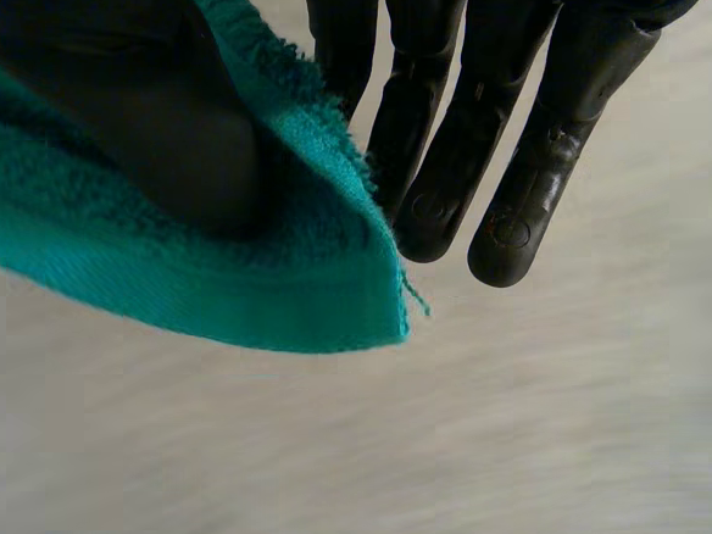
viewer distance to point (348, 528) (centimeters) ... 59
measured depth of point (485, 404) (centimeters) ... 62
point (457, 335) depth (from camera) (centimeters) ... 60
lens-to-point (445, 323) distance (centimeters) ... 59
deeper of point (185, 449) and point (548, 277) ... point (548, 277)
sensor-to-point (446, 326) distance (centimeters) ... 59
Distance (point (446, 326), point (185, 449)) (centimeters) ... 34
